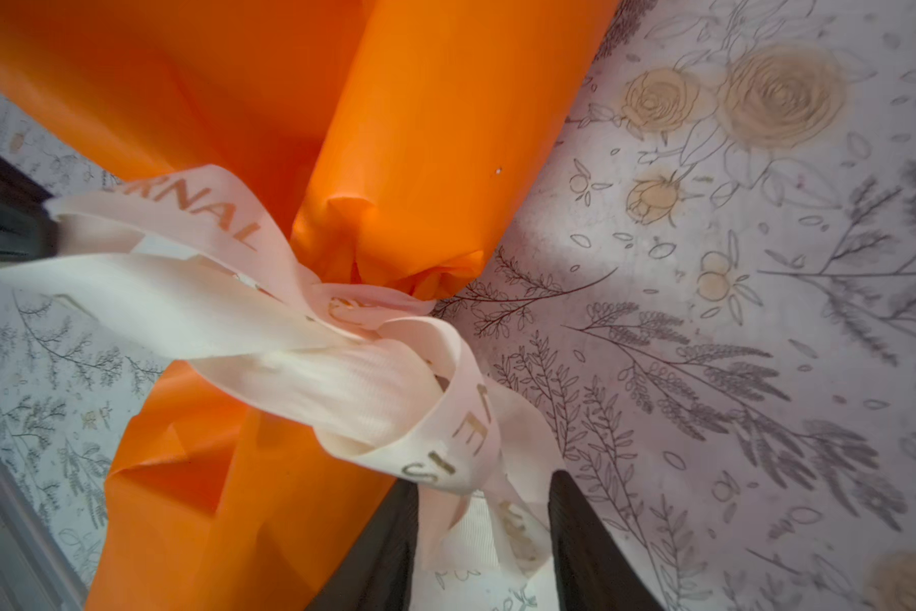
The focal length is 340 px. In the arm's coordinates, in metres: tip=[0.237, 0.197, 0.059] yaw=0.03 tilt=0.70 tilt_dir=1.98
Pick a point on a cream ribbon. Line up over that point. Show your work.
Cream ribbon: at (171, 247)
Going straight down, the gripper lands at: (514, 450)
Gap right in the picture ≈ -0.058 m
Gap up in the picture ≈ 0.057 m
Picture right, in the arm's axes = (cos(yaw), sin(yaw)) = (cos(0.03), sin(0.03)) = (1.000, 0.030)
Picture up, in the arm's axes = (-sin(yaw), cos(yaw)) = (-0.030, 1.000)
Move = gap right × picture right + gap up × picture up = -0.058 × (1.000, 0.030) + 0.057 × (-0.030, 1.000) = (-0.060, 0.055) m
Goal = tip + move = (0.237, 0.197) + (-0.060, 0.055) = (0.177, 0.252) m
Length of the move = √((-0.060)² + 0.055²) = 0.081 m
Lined up before the move (within 0.02 m)? 0.081 ≥ 0.02, so no
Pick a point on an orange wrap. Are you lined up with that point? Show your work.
Orange wrap: at (415, 98)
Going straight down, the gripper lands at: (514, 450)
Gap right in the picture ≈ -0.011 m
Gap up in the picture ≈ 0.100 m
Picture right, in the arm's axes = (cos(yaw), sin(yaw)) = (cos(0.03), sin(0.03)) = (1.000, 0.030)
Picture up, in the arm's axes = (-sin(yaw), cos(yaw)) = (-0.030, 1.000)
Move = gap right × picture right + gap up × picture up = -0.011 × (1.000, 0.030) + 0.100 × (-0.030, 1.000) = (-0.014, 0.100) m
Goal = tip + move = (0.237, 0.197) + (-0.014, 0.100) = (0.223, 0.297) m
Length of the move = √((-0.014)² + 0.100²) = 0.101 m
Lined up (within 0.02 m)? 0.101 ≥ 0.02, so no
